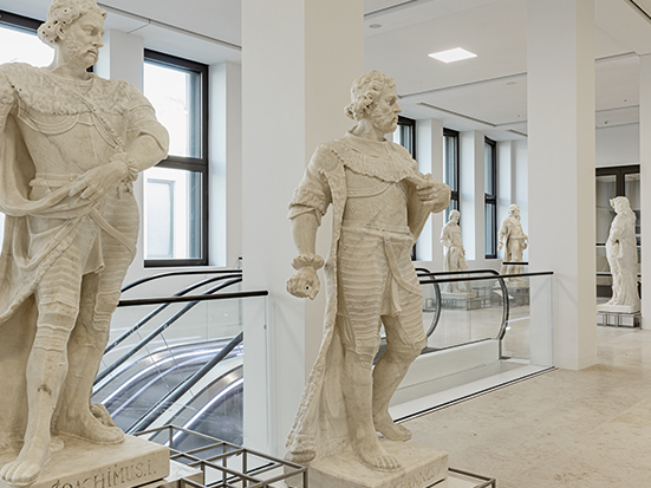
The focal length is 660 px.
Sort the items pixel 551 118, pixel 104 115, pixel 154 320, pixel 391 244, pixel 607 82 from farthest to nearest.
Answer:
pixel 607 82, pixel 551 118, pixel 154 320, pixel 391 244, pixel 104 115

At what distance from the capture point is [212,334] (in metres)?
3.85

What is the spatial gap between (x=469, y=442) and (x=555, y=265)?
324 cm

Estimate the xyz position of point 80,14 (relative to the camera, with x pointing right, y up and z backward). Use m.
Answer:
(-0.87, 0.82, -2.32)

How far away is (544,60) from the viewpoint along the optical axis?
711 centimetres

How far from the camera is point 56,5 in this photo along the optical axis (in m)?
2.32

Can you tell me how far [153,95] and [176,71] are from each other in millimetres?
642

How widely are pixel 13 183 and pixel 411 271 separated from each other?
1667 millimetres

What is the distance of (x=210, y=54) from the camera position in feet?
33.1

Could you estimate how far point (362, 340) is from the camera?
2.88 m

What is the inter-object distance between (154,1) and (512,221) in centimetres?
895

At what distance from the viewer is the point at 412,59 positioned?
1062cm

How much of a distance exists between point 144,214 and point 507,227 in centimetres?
785

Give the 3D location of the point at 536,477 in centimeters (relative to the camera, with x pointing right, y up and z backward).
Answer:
(113, -126, -363)

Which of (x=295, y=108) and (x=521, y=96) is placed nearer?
(x=295, y=108)

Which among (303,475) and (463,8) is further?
(463,8)

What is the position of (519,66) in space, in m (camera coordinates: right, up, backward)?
(3.18, 2.91, -11.10)

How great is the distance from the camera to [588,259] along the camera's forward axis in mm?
7080

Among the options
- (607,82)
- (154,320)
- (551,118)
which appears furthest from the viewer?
(607,82)

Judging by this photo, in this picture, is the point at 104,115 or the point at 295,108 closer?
the point at 104,115

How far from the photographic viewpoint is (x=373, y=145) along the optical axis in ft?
9.69

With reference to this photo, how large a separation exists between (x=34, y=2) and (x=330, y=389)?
6871 millimetres

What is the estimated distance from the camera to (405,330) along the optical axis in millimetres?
2966
